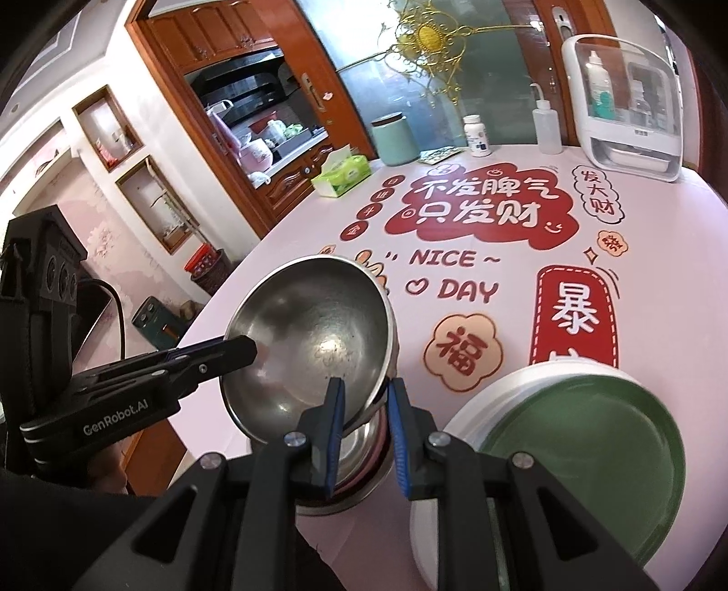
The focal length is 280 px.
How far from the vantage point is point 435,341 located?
28.2 cm

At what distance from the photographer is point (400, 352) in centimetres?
29.1

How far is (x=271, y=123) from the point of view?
140.8cm

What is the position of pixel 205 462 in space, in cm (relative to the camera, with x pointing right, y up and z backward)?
(-4.5, -4.2, -6.1)

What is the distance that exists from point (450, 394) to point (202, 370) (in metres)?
0.202

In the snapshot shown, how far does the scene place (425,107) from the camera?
600 mm

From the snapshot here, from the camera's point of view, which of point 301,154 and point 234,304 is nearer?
point 234,304

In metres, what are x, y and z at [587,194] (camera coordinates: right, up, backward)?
(0.375, 0.200, -0.324)

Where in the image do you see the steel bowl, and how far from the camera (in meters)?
(309, 337), 0.168 meters

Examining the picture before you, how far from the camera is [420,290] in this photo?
338mm

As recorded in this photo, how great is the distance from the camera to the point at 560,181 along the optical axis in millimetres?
373

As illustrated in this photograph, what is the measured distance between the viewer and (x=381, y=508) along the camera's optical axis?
0.628ft

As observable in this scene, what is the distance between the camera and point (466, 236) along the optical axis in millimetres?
371

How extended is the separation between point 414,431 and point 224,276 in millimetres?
1540

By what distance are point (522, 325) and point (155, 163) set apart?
1.883 m

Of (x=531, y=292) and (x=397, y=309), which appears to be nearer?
(x=531, y=292)

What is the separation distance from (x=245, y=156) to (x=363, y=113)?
918mm

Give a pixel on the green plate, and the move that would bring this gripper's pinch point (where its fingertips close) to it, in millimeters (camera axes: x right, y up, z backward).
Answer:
[586, 448], offset (157, -61, -4)
